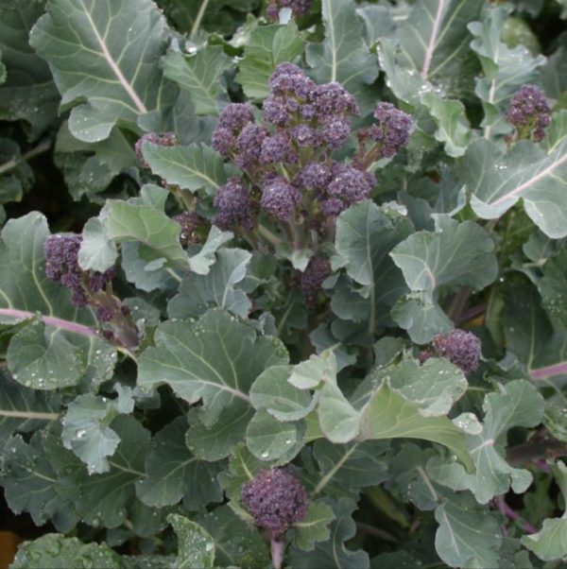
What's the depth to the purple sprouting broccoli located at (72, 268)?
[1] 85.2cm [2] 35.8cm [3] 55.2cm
1
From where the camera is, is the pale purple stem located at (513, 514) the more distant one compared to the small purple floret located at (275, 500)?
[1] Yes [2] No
1
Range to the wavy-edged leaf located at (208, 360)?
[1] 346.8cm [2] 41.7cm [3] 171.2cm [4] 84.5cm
4
